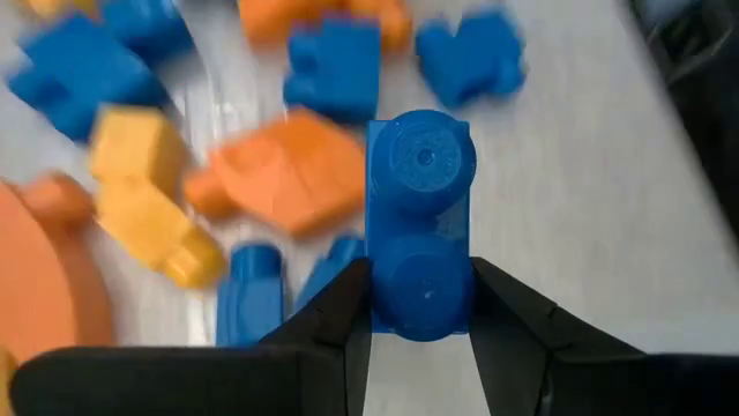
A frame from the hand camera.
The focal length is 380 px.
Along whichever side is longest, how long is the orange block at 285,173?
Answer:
approximately 3.6 inches
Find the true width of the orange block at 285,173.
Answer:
approximately 2.6 inches
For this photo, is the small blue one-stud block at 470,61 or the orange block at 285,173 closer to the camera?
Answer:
the orange block
